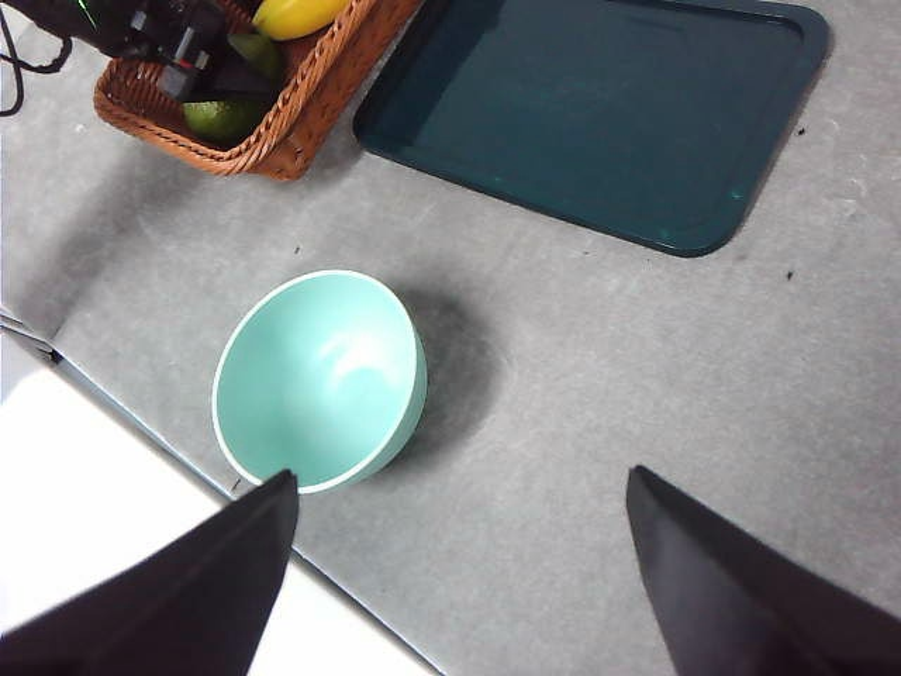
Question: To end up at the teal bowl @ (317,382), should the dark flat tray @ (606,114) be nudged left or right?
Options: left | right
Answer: left

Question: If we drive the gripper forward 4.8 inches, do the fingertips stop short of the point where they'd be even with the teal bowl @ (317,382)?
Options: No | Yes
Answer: Yes

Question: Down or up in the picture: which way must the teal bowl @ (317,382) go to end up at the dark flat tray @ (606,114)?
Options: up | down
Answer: up

